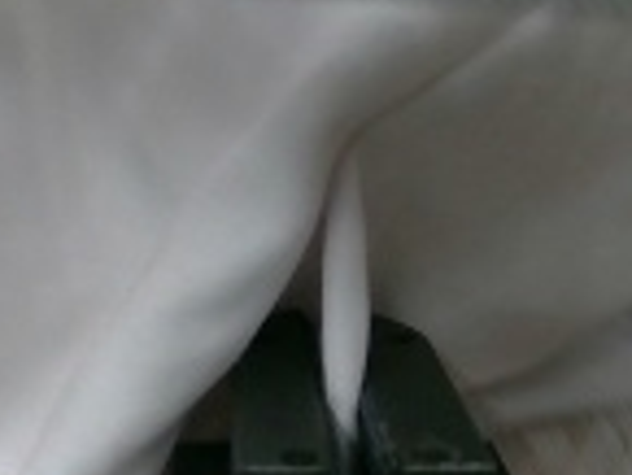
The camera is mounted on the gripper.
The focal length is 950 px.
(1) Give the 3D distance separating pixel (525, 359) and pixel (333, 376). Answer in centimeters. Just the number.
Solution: 3.1
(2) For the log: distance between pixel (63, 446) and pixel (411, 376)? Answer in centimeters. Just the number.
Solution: 3.3
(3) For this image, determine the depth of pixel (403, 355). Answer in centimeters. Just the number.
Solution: 9.0
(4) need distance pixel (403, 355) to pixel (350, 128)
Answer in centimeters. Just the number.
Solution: 2.2
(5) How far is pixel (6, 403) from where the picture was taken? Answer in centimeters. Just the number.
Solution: 9.0
